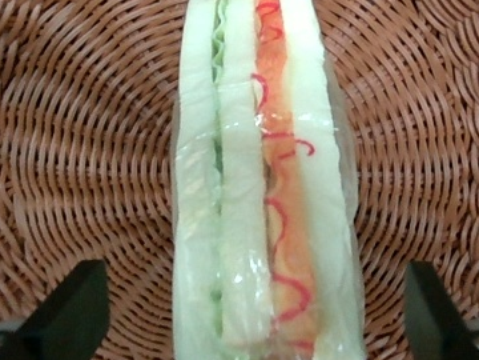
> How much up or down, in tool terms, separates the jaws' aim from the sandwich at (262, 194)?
0.03m up
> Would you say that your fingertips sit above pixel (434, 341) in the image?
yes
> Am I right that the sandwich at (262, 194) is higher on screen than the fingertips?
yes
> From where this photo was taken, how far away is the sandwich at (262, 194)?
roughly 0.14m
